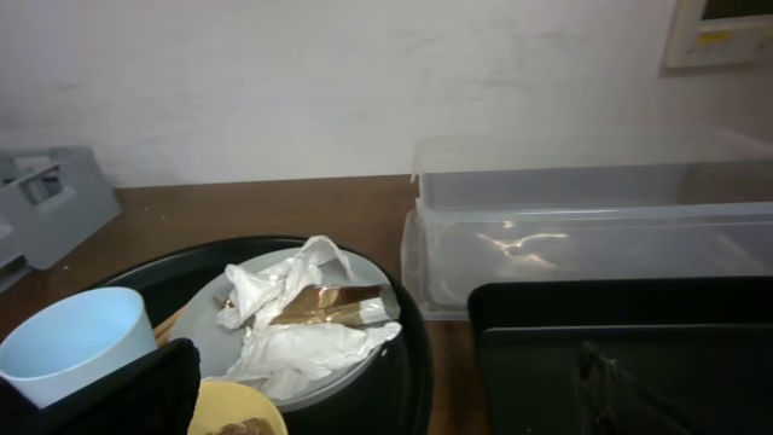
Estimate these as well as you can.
To get the light-blue cup located at 87,336 over to the plate located at 215,340, would it have to go right or left in the image?
Right
Is it true that advancing the gripper 8 cm would make its fingertips undershoot the plate located at 215,340? Yes or no?
Yes
Is 8 cm of forward travel enough to carry the fingertips beyond the point where they line up with the light-blue cup located at 87,336? Yes or no?
No
